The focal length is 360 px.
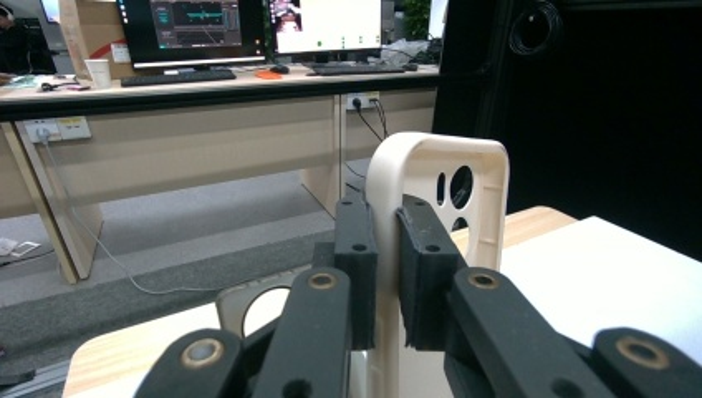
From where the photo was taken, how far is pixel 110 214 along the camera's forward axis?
6.749 ft

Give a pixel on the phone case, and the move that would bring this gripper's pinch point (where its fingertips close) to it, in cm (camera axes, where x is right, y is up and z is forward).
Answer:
(476, 186), offset (5.6, 1.3, 7.5)

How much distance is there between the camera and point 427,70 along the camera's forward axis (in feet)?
5.868

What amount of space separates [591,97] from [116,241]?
2.122m

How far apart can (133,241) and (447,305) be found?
2057mm

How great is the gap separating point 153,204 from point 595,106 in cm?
223.8

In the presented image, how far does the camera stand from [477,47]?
136.2cm

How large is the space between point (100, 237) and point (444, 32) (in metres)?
1.896

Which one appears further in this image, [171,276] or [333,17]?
[333,17]

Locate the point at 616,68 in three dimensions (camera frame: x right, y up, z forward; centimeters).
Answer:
(78.6, 38.0, 104.2)

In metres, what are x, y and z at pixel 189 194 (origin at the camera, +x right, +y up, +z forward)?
(-1.012, 0.023, 2.272)

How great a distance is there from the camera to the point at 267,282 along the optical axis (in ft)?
0.823

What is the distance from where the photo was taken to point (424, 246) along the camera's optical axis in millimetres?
80

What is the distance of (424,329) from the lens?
0.265 feet

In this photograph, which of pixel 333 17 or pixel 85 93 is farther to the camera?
pixel 333 17

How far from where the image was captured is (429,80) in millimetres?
1342

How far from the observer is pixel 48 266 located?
1.623 meters

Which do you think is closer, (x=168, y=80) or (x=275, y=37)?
(x=168, y=80)
